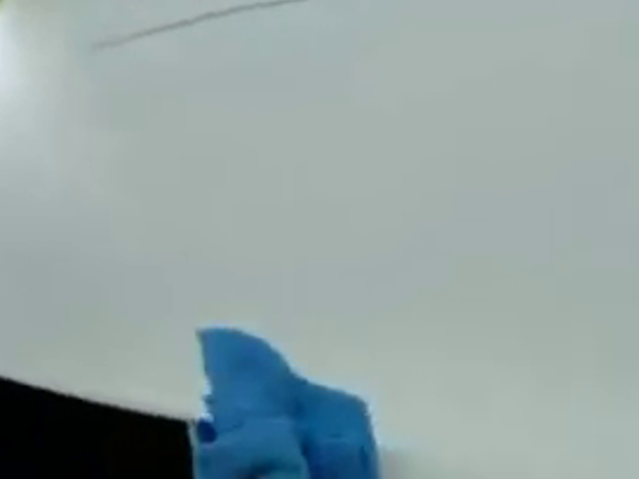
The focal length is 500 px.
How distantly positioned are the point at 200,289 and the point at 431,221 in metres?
0.138

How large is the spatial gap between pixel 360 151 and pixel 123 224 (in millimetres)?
171

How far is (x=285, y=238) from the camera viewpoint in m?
0.288

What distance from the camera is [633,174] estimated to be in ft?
0.823

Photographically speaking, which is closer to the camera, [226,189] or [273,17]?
[226,189]

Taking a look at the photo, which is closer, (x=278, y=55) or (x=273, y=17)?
(x=278, y=55)

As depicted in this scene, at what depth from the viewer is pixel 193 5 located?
47.7 centimetres

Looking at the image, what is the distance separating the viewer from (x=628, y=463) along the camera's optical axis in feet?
0.585

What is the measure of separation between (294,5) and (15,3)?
0.700 meters

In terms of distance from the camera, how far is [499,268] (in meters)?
0.245

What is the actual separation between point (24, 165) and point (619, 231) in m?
0.488

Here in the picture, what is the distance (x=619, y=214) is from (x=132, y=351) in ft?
0.961

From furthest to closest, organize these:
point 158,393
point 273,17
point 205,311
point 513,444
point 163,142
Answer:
point 273,17, point 163,142, point 205,311, point 158,393, point 513,444

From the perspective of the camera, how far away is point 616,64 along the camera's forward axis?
0.969 ft

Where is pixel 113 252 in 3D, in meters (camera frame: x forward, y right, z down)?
(0.320, -0.141, 0.008)

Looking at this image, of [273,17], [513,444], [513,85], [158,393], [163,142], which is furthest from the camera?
[273,17]

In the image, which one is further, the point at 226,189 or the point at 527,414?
the point at 226,189

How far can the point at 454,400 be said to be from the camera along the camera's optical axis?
8.55 inches

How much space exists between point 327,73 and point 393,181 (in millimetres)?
117

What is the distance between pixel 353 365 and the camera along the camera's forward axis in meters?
0.239

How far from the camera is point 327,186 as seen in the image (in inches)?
11.82

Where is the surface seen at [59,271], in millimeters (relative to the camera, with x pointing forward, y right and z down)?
(326, -189, 21)

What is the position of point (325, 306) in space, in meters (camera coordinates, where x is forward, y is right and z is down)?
(0.260, 0.003, 0.035)
